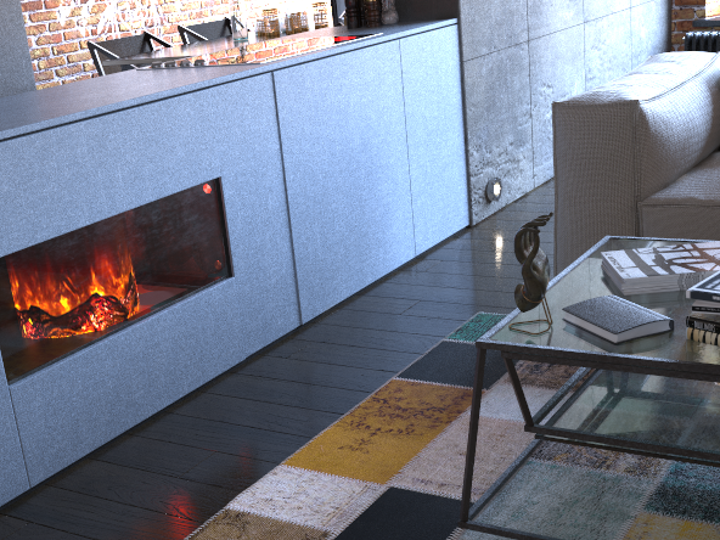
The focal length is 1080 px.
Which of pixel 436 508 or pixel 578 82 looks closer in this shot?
pixel 436 508

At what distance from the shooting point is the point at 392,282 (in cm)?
388

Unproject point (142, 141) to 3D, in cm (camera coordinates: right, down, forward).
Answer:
(-56, -33, 277)

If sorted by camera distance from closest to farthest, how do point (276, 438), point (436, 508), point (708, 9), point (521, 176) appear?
point (436, 508) < point (276, 438) < point (521, 176) < point (708, 9)

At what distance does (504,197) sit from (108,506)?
278cm

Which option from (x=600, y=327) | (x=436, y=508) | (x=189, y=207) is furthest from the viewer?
(x=189, y=207)

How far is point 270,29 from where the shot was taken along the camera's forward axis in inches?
240

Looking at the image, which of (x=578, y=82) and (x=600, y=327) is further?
(x=578, y=82)

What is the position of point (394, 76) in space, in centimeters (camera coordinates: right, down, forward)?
(12, -69, 388)

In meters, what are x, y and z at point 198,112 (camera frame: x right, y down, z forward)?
(-0.44, -0.43, 2.96)

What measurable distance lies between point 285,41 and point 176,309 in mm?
1446

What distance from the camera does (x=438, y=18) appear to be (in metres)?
4.32

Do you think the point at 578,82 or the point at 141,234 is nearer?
the point at 141,234

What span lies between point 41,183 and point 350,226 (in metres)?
1.40

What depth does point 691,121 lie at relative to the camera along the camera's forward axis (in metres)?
3.38

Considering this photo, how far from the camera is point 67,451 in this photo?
2596 millimetres

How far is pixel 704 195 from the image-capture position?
10.3 ft

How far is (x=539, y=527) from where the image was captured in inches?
84.8

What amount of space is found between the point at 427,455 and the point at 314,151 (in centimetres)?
129

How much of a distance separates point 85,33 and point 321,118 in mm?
3663

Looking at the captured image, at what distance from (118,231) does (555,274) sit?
1.41 meters

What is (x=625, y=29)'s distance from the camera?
19.8ft

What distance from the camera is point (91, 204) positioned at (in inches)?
103
